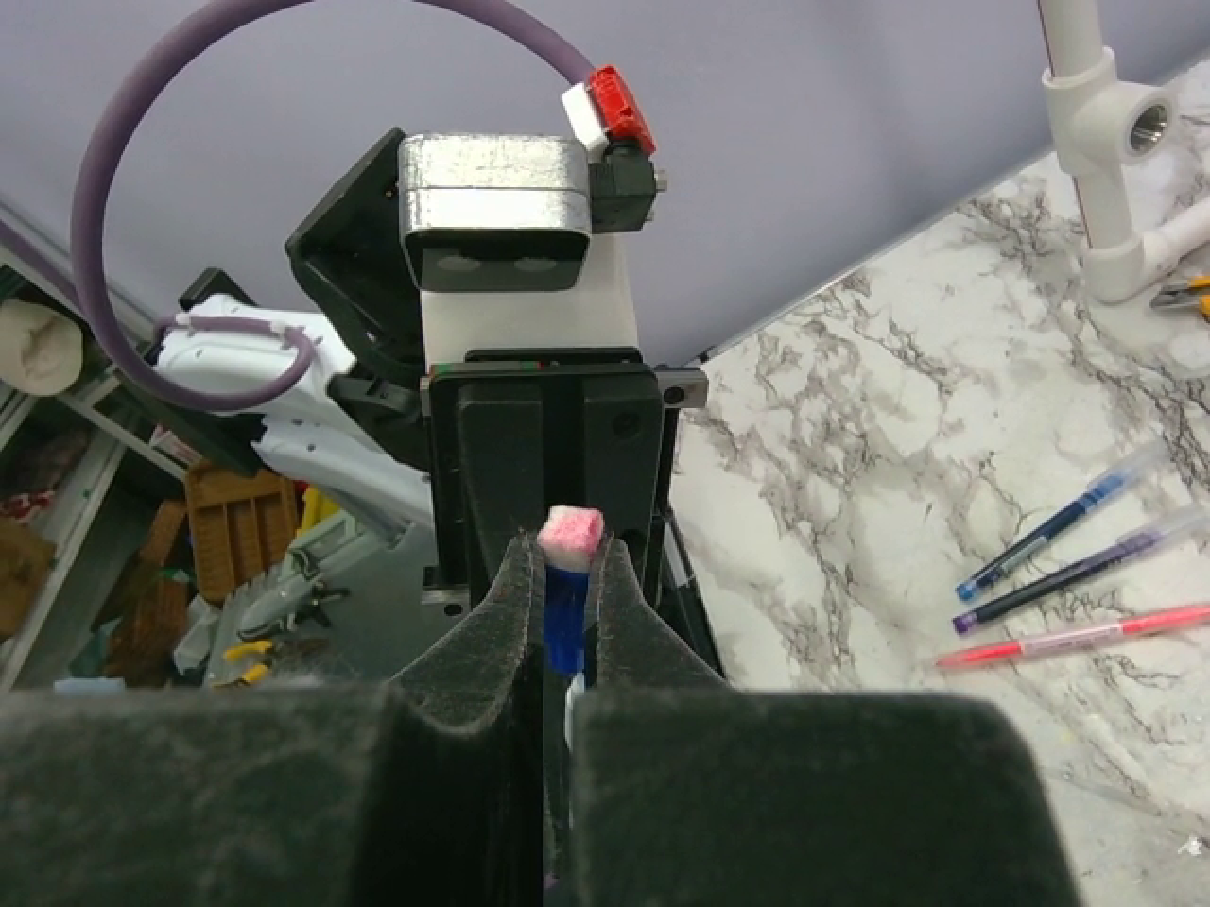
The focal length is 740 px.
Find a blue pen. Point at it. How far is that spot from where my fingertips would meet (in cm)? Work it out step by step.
Where the fingertips would meet: at (581, 556), depth ≈ 14.9 cm
Blue pen: at (1110, 482), depth ≈ 42.4 cm
Forward = object depth - fingertip depth = 42.4 - 14.9 = 27.5 cm
Right of the fingertips ≈ 29.5 cm
Down from the fingertips ≈ -0.6 cm
Distance = √(forward² + right² + down²) = √(27.5² + 29.5² + (-0.6)²) = 40.3 cm
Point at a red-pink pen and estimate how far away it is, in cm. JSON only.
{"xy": [1161, 622], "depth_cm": 37.1}
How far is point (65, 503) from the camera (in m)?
2.21
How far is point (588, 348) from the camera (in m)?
0.20
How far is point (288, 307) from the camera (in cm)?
64.8
